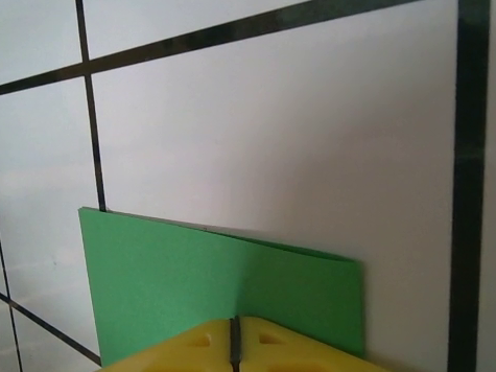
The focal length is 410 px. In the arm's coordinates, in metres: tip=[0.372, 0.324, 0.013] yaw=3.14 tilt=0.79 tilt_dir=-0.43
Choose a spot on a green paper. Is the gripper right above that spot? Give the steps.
Green paper: pixel (164, 278)
Spot straight below the gripper: (244, 336)
Gap right in the picture ~ -0.027 m
Gap up in the picture ~ 0.008 m
Picture right, in the arm's axes = (cos(yaw), sin(yaw)) = (cos(3.14), sin(3.14)) = (-1.000, 0.002)
Picture up, in the arm's axes = (-sin(yaw), cos(yaw)) = (-0.002, -1.000)
Move = gap right * picture right + gap up * picture up = -0.027 * (-1.000, 0.002) + 0.008 * (-0.002, -1.000) = (0.027, -0.008) m
New position = tip + move = (0.372, 0.324) + (0.027, -0.008) = (0.399, 0.316) m
Length of the move = sqrt(0.027**2 + (-0.008)**2) = 0.028 m
Lined up (within 0.02 m)? 0.028 >= 0.02, so no
